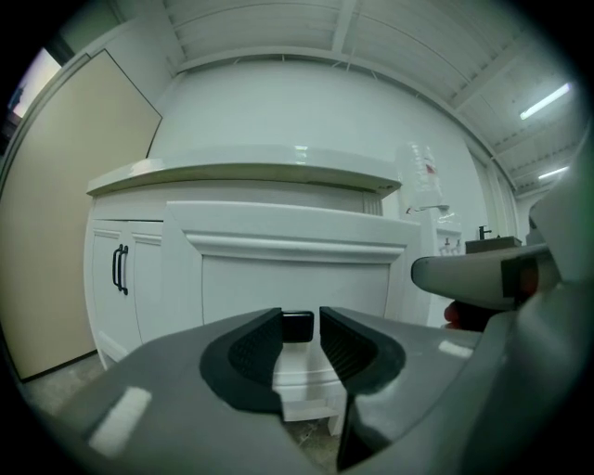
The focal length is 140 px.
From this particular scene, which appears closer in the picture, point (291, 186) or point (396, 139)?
point (291, 186)

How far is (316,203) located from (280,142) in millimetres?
725

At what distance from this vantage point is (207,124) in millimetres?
733

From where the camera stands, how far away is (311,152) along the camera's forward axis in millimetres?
218

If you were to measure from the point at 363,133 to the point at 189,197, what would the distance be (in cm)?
110.6

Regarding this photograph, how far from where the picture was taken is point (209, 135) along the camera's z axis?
725 mm

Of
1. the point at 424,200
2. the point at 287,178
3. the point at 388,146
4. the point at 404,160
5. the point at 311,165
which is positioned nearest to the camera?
the point at 311,165

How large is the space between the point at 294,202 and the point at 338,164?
0.10 metres

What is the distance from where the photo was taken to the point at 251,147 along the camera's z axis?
21.2 centimetres

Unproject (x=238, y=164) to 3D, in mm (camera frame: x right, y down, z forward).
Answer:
(-102, -125, 212)

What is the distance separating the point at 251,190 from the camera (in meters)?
0.25

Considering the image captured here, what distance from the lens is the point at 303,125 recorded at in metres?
0.77

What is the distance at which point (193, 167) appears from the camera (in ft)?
0.68

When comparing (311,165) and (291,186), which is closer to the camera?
(311,165)

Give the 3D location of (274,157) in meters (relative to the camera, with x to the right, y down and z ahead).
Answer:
(-0.040, -0.135, 0.213)

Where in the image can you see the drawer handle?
[297, 328]

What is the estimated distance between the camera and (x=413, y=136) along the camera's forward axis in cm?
85.5

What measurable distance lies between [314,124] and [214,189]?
892 millimetres
